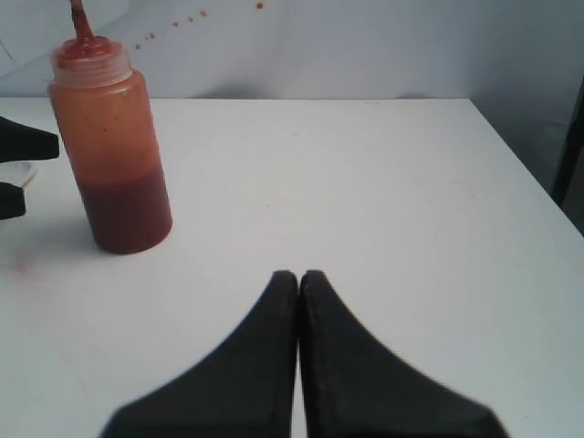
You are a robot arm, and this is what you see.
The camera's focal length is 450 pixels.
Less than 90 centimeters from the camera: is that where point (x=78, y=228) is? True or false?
True
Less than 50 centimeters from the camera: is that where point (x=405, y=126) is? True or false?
False
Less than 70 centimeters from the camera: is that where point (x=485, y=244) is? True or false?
True
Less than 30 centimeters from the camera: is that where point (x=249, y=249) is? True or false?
False
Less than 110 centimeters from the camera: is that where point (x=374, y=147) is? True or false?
True
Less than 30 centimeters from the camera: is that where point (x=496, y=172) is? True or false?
False
